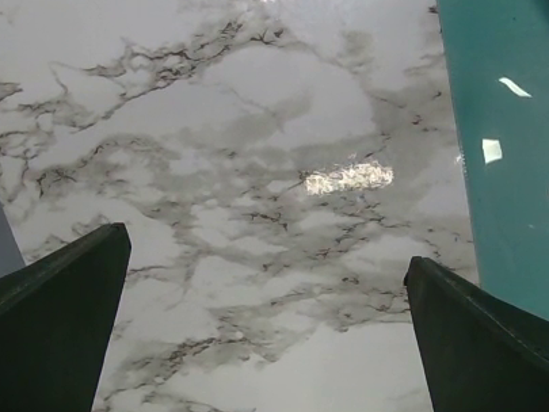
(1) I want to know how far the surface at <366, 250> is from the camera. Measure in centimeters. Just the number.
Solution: 26.2
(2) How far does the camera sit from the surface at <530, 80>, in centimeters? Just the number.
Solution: 21.6
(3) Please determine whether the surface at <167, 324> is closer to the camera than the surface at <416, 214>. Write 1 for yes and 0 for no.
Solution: 0
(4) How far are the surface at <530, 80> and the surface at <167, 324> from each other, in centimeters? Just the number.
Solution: 22.7
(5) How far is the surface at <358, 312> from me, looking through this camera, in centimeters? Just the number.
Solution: 27.6
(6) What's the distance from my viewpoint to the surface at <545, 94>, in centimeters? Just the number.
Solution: 21.6
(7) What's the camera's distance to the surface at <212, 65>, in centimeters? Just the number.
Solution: 24.6
